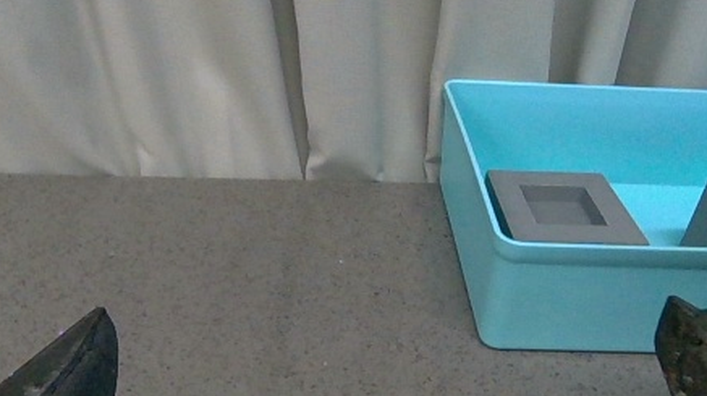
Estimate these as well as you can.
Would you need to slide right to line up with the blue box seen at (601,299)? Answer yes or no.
yes
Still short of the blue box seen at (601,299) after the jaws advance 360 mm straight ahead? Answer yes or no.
no
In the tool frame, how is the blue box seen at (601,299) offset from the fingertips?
right: 173 mm, down: 194 mm, forward: 250 mm
